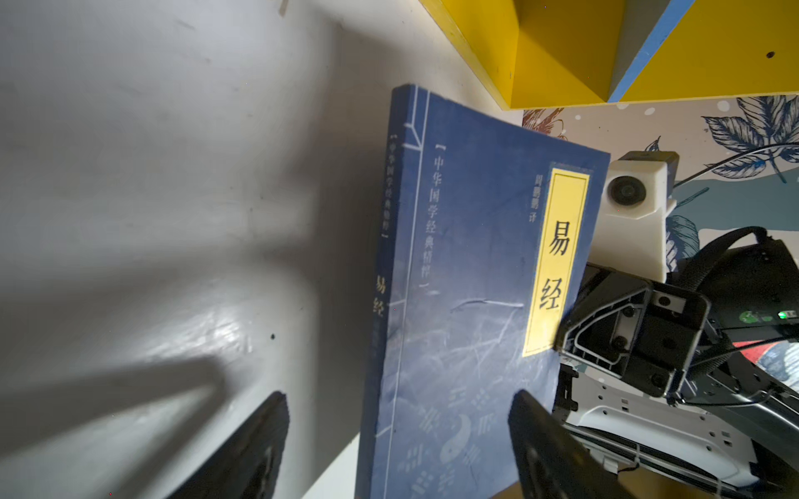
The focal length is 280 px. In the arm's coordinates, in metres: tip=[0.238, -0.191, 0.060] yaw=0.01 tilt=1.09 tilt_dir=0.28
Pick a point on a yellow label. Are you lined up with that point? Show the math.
Yellow label: pixel (564, 208)
Spot straight below the gripper: (288, 360)
Error right in the picture ≈ 0.103 m
Error up in the picture ≈ 0.054 m
Picture right, in the arm's axes = (cos(yaw), sin(yaw)) = (cos(0.01), sin(0.01)) = (1.000, 0.010)
Picture up, in the arm's axes = (-sin(yaw), cos(yaw)) = (-0.010, 1.000)
Move = error right × picture right + error up × picture up = 0.103 × (1.000, 0.010) + 0.054 × (-0.010, 1.000) = (0.102, 0.055) m
New position = tip + move = (0.238, -0.191) + (0.102, 0.055) = (0.340, -0.136) m
Length of the move = √(0.102² + 0.055²) = 0.116 m
Lined up (within 0.02 m)? 0.116 ≥ 0.02, so no
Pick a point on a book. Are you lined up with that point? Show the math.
Book: pixel (492, 191)
Spot straight below the gripper: (288, 360)
Error right in the picture ≈ 0.054 m
Error up in the picture ≈ 0.063 m
Picture right, in the arm's axes = (cos(yaw), sin(yaw)) = (cos(0.01), sin(0.01)) = (1.000, 0.010)
Picture up, in the arm's axes = (-sin(yaw), cos(yaw)) = (-0.010, 1.000)
Move = error right × picture right + error up × picture up = 0.054 × (1.000, 0.010) + 0.063 × (-0.010, 1.000) = (0.053, 0.064) m
New position = tip + move = (0.238, -0.191) + (0.053, 0.064) = (0.291, -0.127) m
Length of the move = √(0.053² + 0.064²) = 0.083 m
Lined up (within 0.02 m)? 0.083 ≥ 0.02, so no
